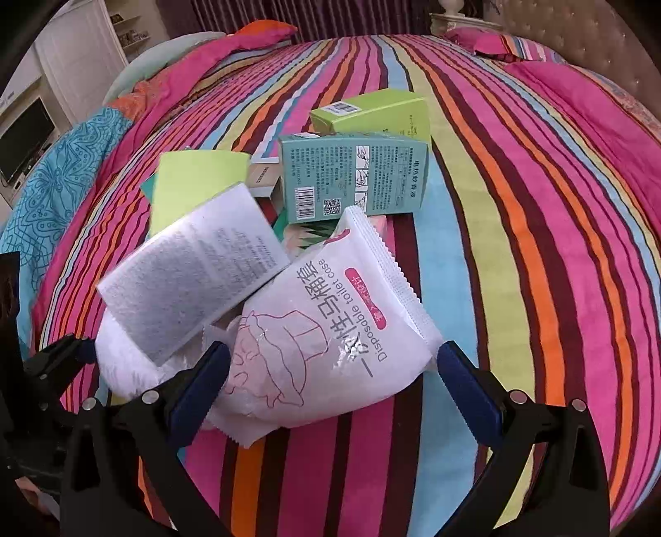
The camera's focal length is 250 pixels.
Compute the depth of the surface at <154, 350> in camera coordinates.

8.5 centimetres, roughly.

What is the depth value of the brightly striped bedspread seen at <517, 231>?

Its depth is about 14.8 centimetres.

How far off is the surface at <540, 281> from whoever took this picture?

Roughly 12.7 centimetres from the viewpoint.

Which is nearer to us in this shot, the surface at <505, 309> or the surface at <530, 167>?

Pretty sure it's the surface at <505, 309>.

